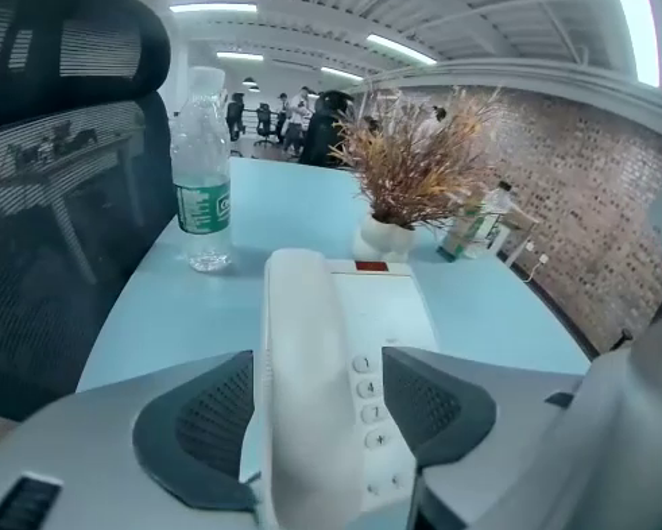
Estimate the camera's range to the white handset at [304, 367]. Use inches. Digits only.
5.1
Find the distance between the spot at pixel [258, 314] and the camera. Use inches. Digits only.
8.5
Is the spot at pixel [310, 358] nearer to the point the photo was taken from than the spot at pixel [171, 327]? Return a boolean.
true
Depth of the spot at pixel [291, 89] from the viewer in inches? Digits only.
134.5
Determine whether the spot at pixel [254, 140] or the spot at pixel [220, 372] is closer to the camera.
spot at pixel [220, 372]
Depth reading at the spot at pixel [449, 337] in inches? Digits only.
9.9
